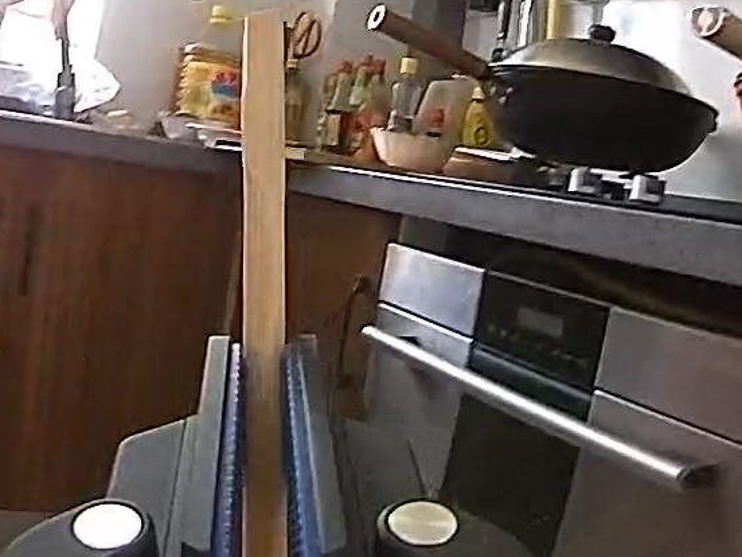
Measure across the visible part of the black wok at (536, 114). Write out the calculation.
Physical size ≈ 15.4 cm
Edges: (531, 155), (546, 40)
Apparent size = √((546 − 531)² + (155 − 40)²) = 116 px
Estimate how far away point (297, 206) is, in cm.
128.9
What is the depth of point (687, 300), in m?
0.604
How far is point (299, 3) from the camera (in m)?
2.000
